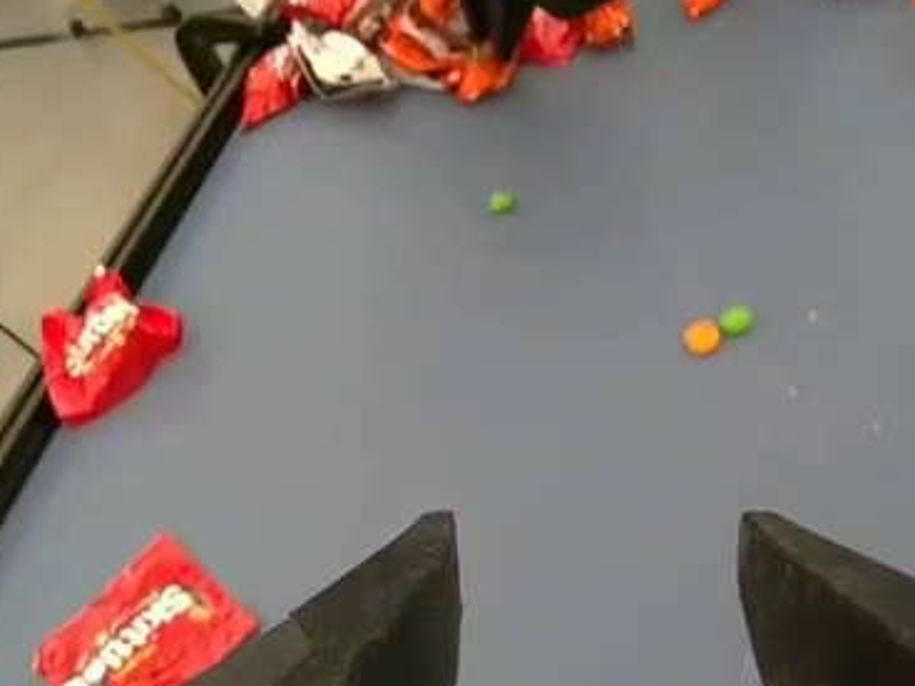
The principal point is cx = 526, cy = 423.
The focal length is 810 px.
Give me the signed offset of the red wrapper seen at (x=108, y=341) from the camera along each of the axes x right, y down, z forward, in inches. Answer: [-8.7, -1.7, 16.7]
